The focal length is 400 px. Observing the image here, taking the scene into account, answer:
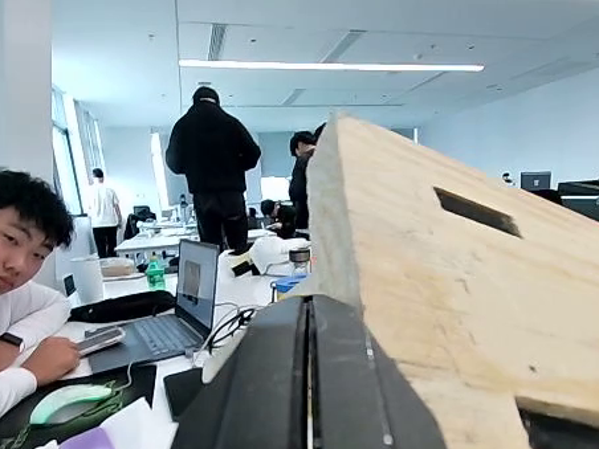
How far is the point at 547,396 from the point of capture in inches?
4.34

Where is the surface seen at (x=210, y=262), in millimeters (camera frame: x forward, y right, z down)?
(938, -210, 91)

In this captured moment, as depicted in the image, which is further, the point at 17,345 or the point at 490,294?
the point at 17,345

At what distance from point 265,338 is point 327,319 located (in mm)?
14

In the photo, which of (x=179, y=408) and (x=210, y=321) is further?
(x=210, y=321)

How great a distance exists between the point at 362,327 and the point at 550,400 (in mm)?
73

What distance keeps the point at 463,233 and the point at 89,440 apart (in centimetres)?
47.8

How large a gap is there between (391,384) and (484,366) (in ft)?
0.193

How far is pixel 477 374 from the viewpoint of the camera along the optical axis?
0.105 metres

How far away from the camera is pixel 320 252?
136 millimetres

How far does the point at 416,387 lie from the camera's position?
0.096 m

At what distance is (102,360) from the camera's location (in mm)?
812

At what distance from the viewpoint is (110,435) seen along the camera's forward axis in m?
0.432

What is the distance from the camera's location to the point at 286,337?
7.5 cm

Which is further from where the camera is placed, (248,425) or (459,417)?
(459,417)

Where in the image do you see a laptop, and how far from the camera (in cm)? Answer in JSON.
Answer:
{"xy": [170, 319], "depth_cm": 103.9}

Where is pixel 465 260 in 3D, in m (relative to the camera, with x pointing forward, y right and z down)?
(0.139, 0.058, 0.013)

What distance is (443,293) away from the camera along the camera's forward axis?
4.75 inches
